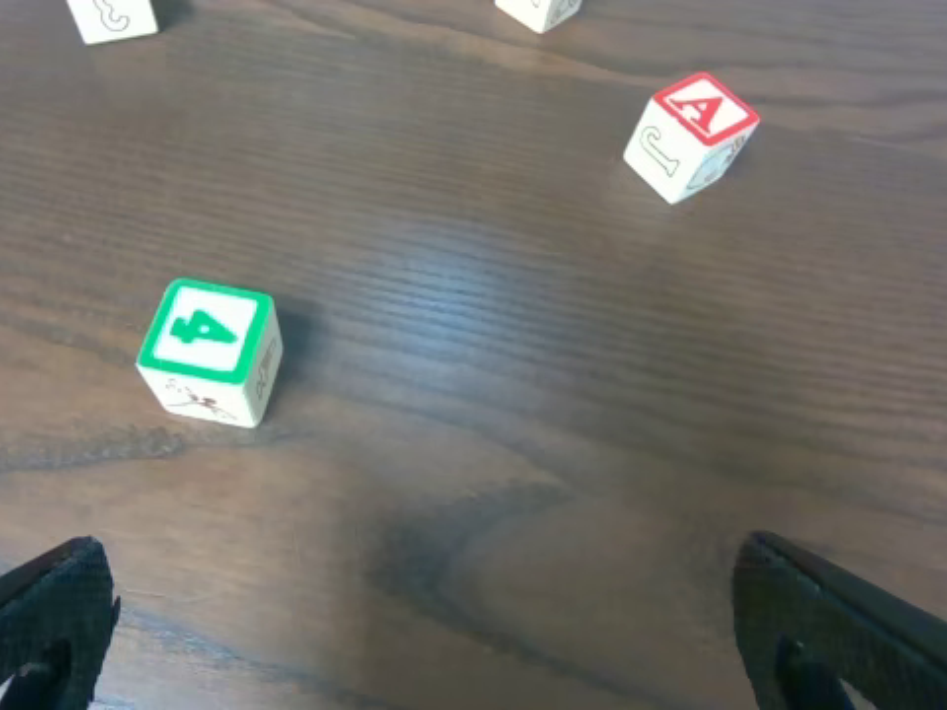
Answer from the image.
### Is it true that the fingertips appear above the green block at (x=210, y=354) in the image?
No.

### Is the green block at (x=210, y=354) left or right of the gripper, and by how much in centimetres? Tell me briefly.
5.4 cm left, more or less.

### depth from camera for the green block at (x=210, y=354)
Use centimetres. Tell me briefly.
Depth: 17.0 cm.

